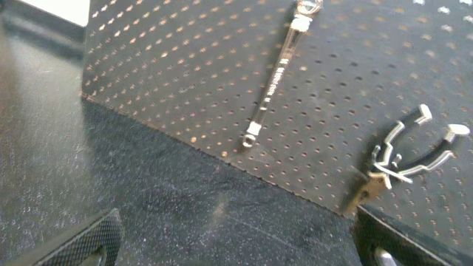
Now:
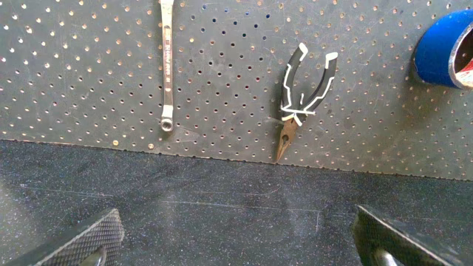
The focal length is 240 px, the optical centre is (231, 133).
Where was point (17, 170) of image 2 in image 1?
[109, 137]
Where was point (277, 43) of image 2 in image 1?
[392, 97]
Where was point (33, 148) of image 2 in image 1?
[124, 121]
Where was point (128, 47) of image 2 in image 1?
[240, 58]
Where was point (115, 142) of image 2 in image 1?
[193, 140]
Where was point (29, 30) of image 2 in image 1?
[162, 22]
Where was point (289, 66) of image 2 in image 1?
[401, 124]
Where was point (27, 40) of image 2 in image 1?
[157, 29]
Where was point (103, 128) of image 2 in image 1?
[187, 123]
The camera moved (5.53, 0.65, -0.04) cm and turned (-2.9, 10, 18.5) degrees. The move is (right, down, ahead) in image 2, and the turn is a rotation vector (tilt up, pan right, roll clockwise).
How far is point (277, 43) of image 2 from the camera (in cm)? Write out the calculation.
Same point in image 1: (392, 97)
Lens distortion: small
With the camera's turn undone = (392, 97) rotated by (2.9, -10, -18.5) degrees = (320, 49)
Disparity in x = 320 - 277 = 43 px
Pixels from centre = 320 - 231 = 89 px
Depth = (focal length · move right - pixels from centre · move ahead) / disparity = (240 · 5.53 - 89 · (-0.04)) / 43 = (1327.2 - (-3.56)) / 43 = 1330.76 / 43 = 30.9 cm
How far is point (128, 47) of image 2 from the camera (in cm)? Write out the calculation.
Same point in image 1: (240, 58)
Lens distortion: small
With the camera's turn undone = (240, 58) rotated by (2.9, -10, -18.5) degrees = (171, 51)
Disparity in x = 171 - 128 = 43 px
Pixels from centre = 171 - 231 = -60 px
Depth = (focal length · move right - pixels from centre · move ahead) / disparity = (240 · 5.53 - (-60) · (-0.04)) / 43 = (1327.2 - 2.4) / 43 = 1324.8 / 43 = 30.8 cm
